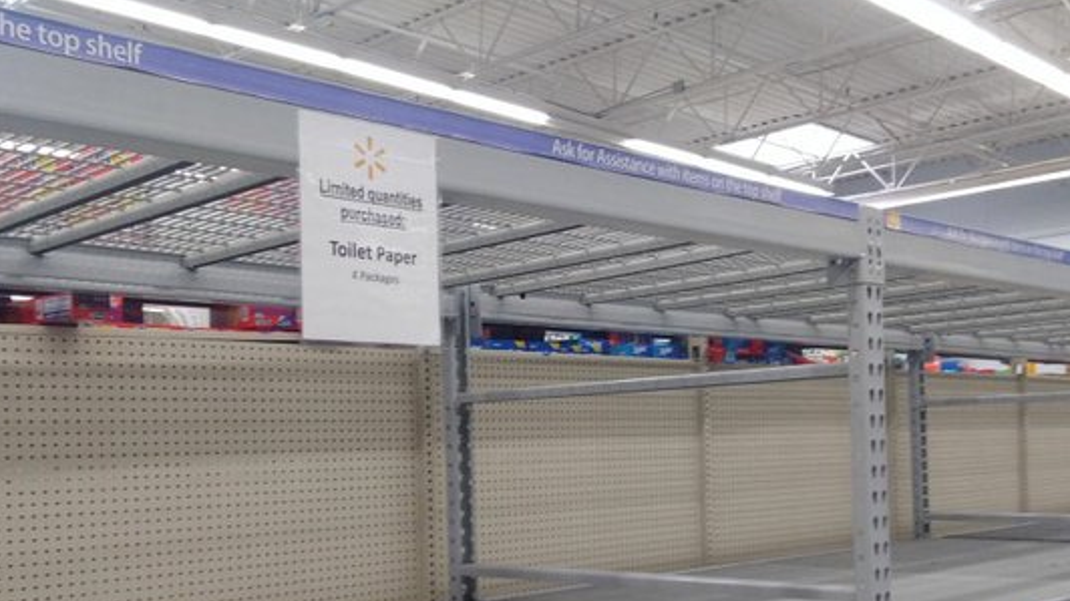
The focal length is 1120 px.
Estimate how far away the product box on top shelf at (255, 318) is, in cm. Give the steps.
Edge pixels: (210, 317), (299, 318)
Real span ≈ 20.9 cm
Span in the image = √((299 - 210)² + (318 - 317)²) = 89 px
Distance from the camera = focal length × real span / span in the image = 1120 × 20.9 / 89 = 263.0 cm
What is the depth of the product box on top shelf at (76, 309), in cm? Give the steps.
Edge pixels: (23, 307), (144, 309)
Real span ≈ 22.8 cm
Span in the image = √((144 - 23)² + (309 - 307)²) = 121 px
Distance from the camera = focal length × real span / span in the image = 1120 × 22.8 / 121 = 211.0 cm
